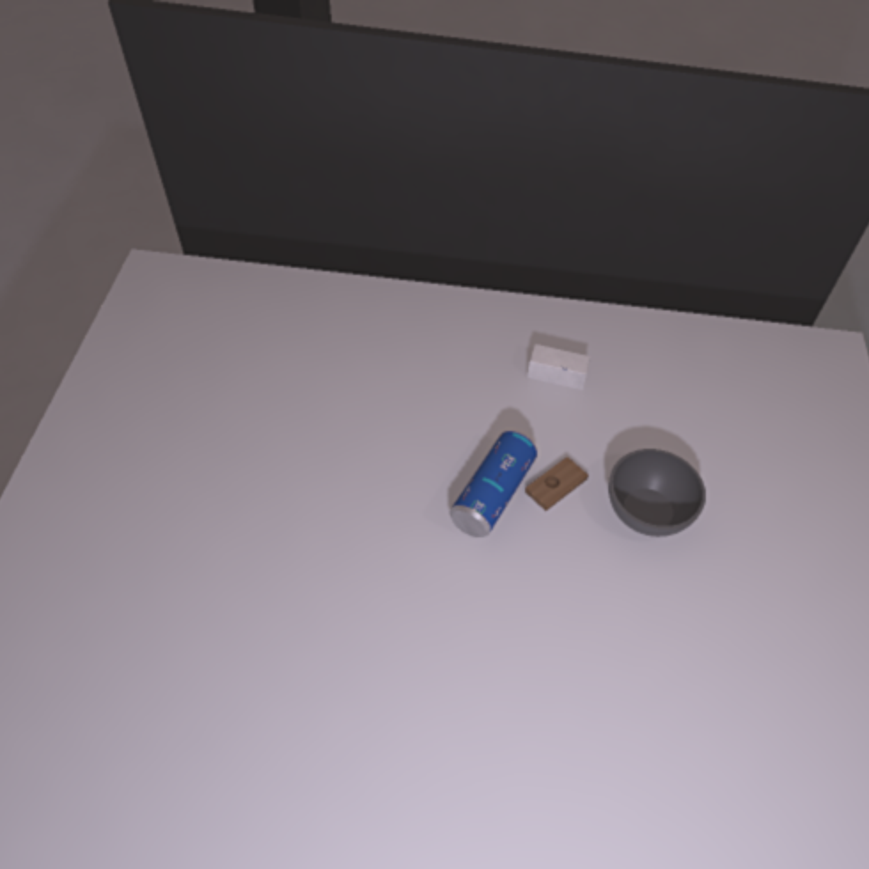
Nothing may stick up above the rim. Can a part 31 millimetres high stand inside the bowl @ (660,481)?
yes
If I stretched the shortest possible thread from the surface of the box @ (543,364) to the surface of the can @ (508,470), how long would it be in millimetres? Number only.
130
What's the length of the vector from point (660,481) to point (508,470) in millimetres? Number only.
199
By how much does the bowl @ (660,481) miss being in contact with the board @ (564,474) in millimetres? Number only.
34
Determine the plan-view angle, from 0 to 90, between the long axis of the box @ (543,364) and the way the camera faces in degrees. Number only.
75
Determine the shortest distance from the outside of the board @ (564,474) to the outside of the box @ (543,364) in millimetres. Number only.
124
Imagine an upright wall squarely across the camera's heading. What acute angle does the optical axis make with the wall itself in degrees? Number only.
38
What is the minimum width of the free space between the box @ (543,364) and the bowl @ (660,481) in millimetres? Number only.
145
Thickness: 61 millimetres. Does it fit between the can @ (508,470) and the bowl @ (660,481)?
yes
